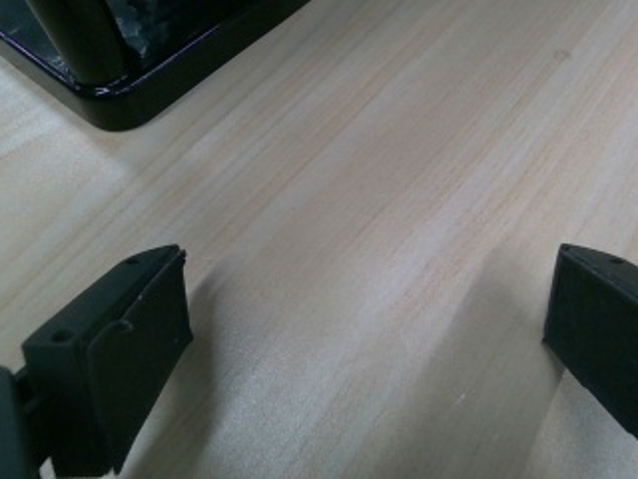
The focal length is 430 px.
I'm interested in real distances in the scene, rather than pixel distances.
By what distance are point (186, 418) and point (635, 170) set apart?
0.14 meters

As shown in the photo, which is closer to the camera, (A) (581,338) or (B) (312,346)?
(A) (581,338)

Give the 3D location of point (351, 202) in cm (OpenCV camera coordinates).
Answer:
(0.9, -1.0, 11.8)

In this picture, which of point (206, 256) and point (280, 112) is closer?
point (206, 256)

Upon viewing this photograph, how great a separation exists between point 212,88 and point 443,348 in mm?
104

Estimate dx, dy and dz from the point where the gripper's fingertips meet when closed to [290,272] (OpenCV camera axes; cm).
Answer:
(-1.8, 0.1, -0.5)

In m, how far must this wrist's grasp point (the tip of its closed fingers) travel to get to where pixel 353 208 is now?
0.02

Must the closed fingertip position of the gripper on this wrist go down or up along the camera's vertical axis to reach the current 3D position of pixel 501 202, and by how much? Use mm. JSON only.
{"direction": "up", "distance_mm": 18}

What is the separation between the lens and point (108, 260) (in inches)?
4.35

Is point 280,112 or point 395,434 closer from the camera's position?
point 395,434

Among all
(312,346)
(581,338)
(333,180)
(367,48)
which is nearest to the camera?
(581,338)

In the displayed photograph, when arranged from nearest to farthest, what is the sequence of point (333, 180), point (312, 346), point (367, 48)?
1. point (312, 346)
2. point (333, 180)
3. point (367, 48)

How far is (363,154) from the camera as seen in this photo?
12.6cm

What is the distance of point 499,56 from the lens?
14.5 cm

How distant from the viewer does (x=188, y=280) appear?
108 mm

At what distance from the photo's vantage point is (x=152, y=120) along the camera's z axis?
13.2 cm

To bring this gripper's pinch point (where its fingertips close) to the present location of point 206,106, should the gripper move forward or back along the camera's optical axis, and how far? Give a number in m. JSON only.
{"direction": "forward", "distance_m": 0.021}

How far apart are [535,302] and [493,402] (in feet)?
0.09

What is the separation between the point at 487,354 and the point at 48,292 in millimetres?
106

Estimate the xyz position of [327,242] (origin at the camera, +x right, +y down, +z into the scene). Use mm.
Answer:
(2, 1, 113)

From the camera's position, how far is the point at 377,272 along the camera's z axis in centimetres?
10.9

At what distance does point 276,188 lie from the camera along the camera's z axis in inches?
4.73

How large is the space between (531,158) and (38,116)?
148 mm

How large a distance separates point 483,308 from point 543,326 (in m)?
0.01

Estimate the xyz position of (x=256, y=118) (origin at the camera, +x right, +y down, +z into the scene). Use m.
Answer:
(-0.019, -0.037, 0.132)

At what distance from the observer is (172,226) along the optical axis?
115mm

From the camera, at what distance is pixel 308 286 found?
107mm
